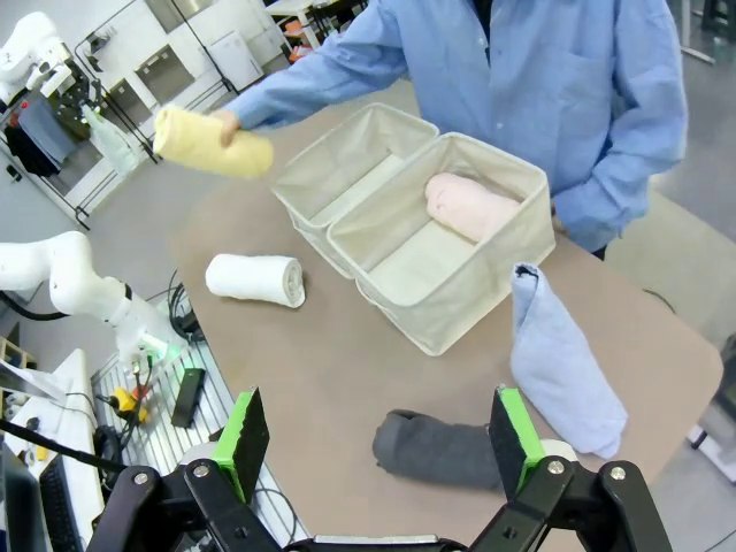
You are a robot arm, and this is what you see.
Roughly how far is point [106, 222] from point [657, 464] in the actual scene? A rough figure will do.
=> about 4.3 meters
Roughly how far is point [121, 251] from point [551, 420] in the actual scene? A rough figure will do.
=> about 3.4 meters
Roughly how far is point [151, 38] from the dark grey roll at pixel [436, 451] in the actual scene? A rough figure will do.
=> about 4.3 meters
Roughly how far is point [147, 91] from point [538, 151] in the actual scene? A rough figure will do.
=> about 4.1 meters
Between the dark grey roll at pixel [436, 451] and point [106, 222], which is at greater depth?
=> point [106, 222]
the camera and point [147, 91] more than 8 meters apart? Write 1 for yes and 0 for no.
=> 0
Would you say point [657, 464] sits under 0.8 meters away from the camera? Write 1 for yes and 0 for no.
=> 1
